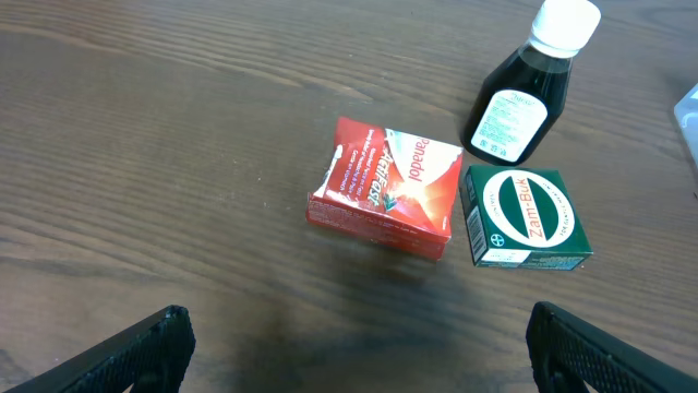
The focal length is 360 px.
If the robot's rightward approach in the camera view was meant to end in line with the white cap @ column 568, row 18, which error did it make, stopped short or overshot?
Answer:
stopped short
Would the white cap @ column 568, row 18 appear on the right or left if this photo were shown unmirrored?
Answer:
right
